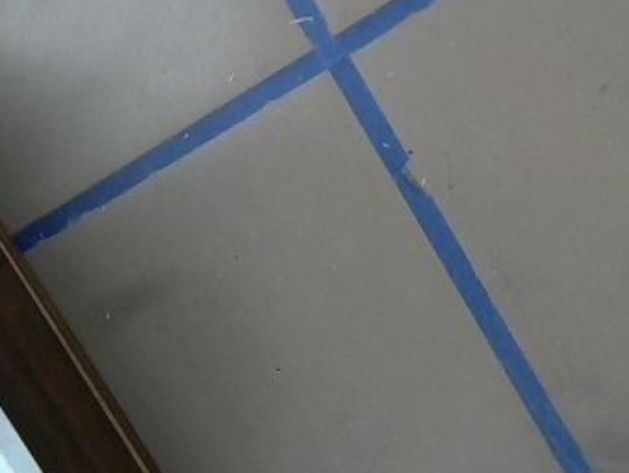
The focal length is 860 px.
**Question:** Can you tell how far the surface at (410, 188) is from the camera?
**Answer:** 35.9cm

**Question:** Estimate the distance from the camera to the surface at (342, 451).
**Answer:** 37.4cm

**Question:** From where this photo was taken, how far away is the surface at (340, 253)?
**Answer:** 36.3cm

**Question:** How far does the camera sit from the surface at (195, 23)?
**Answer:** 35.4cm

**Question:** In the actual world, the surface at (342, 451) is how far from the surface at (99, 290)?
**Answer:** 12.7cm

